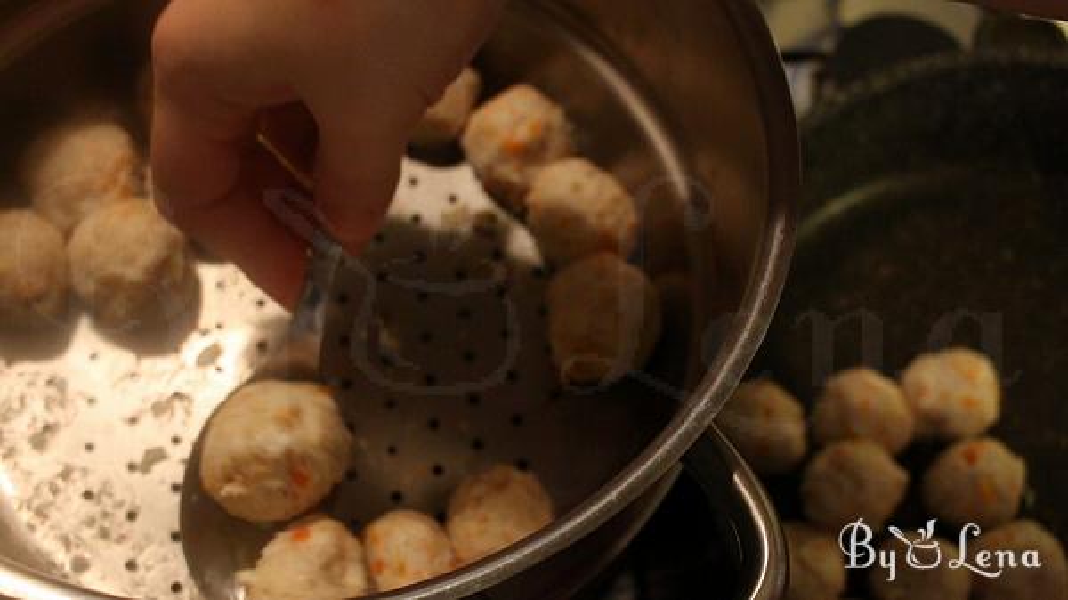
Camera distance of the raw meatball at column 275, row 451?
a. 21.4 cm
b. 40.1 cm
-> b.
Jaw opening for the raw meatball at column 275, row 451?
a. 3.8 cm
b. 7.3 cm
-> a.
